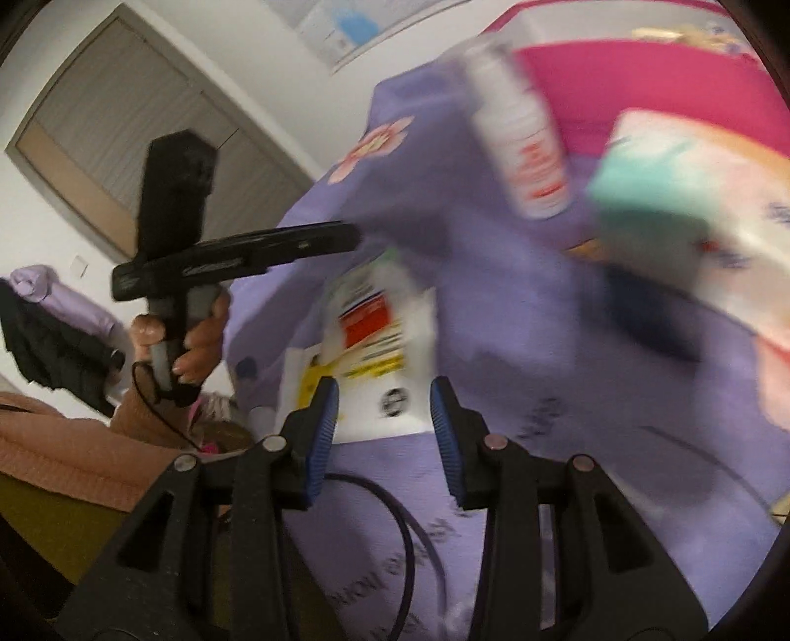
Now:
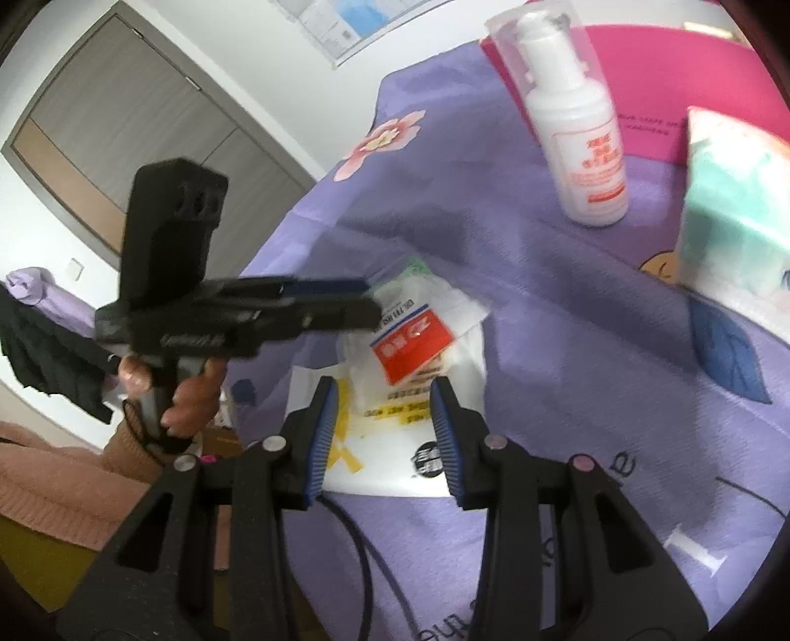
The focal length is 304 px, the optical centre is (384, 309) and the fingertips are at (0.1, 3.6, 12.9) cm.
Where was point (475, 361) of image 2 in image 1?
[429, 336]
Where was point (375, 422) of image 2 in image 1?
[349, 380]
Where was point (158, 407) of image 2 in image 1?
[170, 357]
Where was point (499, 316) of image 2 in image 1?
[450, 296]
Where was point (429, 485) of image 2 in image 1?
[390, 425]
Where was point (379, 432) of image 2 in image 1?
[352, 386]
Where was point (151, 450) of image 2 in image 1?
[161, 411]
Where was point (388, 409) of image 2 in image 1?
[360, 370]
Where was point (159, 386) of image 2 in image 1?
[169, 339]
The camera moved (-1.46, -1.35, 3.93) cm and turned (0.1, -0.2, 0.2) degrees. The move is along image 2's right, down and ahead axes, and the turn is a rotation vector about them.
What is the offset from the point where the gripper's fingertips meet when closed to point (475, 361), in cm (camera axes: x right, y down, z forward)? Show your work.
Same point in image 1: (429, 336)
Lens distortion: small
Without the rotation = (429, 336) rotated by (-0.1, 0.2, -0.2) degrees = (430, 336)
Parallax in x = 430 - 475 = -45 px
Pixels from centre = 430 - 384 = 46 px
Depth = (focal length * move right - pixels from centre * move ahead) / parallax = (304 * (-1.46) - 46 * 3.93) / (-45) = (-443.84 - 180.78) / (-45) = -624.62 / (-45) = 13.9 cm
Right of the camera ~ 4.3 cm
Down from the camera ~ 2.5 cm
Offset = (right, down, depth) - fingertips = (4.3, 2.5, 13.9) - (0.1, 3.6, 12.9) = (4.2, -1.1, 1.0) cm
If I closed now, would that point be between the fingertips? maybe
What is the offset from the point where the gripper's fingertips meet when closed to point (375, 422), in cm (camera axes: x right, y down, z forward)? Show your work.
Same point in image 1: (349, 380)
Lens distortion: too large to triangulate
Depth by eye ~ 14.3 cm
Right of the camera ~ -0.5 cm
Down from the camera ~ 5.6 cm
Offset = (right, down, depth) - fingertips = (-0.5, 5.6, 14.3) - (0.1, 3.6, 12.9) = (-0.6, 2.0, 1.4) cm
If I closed now, would that point be between the fingertips? no
